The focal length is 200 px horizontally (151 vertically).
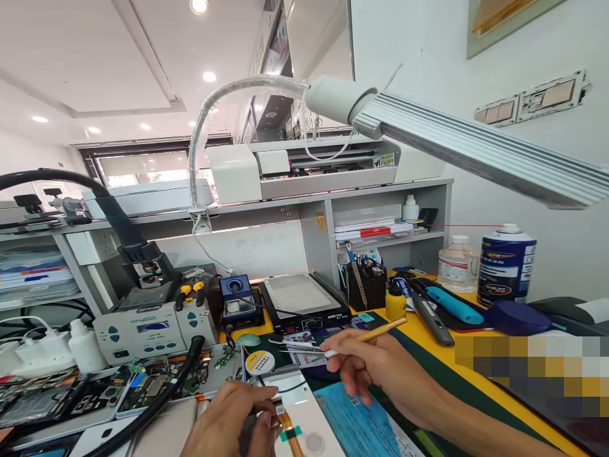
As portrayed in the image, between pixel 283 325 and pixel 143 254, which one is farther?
pixel 283 325

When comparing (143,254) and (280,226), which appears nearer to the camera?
(143,254)

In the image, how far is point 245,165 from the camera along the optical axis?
35.9cm

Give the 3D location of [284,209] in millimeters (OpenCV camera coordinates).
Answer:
(-64, -78, 614)

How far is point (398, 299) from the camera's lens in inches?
17.59

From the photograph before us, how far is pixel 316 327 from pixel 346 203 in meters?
0.392

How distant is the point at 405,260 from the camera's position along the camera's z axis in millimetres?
734

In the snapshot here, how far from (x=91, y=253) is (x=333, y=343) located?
46.5cm

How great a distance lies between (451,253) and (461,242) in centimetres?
4.2

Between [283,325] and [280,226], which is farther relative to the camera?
[280,226]

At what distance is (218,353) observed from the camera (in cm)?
35.2

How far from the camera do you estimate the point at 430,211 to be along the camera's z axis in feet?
2.021

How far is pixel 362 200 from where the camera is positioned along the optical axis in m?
0.598

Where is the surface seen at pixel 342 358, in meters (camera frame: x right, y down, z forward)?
(0.044, 0.217, 0.271)

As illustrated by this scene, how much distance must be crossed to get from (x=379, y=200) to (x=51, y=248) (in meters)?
0.787

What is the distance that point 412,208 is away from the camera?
0.637 meters

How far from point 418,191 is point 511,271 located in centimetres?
30.5

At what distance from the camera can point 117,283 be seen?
380 mm

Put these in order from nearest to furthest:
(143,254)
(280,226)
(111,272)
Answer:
(143,254)
(111,272)
(280,226)

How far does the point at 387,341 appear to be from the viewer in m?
0.263

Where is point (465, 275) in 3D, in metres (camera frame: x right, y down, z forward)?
(0.355, 0.143, 0.550)

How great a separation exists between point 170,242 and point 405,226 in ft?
2.097

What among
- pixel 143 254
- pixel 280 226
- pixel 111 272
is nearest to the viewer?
pixel 143 254
